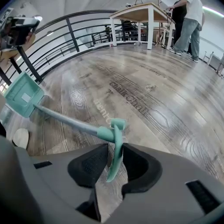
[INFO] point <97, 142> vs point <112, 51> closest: Point <97, 142>
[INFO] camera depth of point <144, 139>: 13.2 centimetres
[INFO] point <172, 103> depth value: 16.6 centimetres
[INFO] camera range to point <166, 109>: 15.9 centimetres
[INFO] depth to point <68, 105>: 23.2 centimetres
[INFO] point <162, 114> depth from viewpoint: 15.5 centimetres
